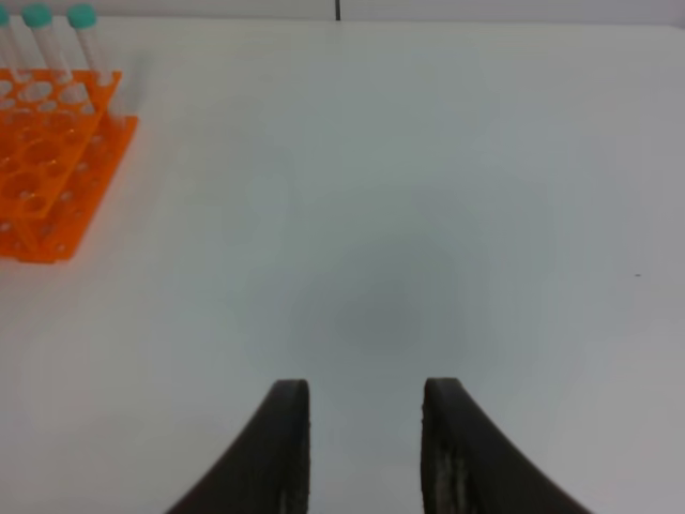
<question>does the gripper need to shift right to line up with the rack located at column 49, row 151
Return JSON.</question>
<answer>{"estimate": false}</answer>
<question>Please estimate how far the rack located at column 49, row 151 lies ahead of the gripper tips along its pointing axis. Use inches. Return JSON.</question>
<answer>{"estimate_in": 13.7}</answer>
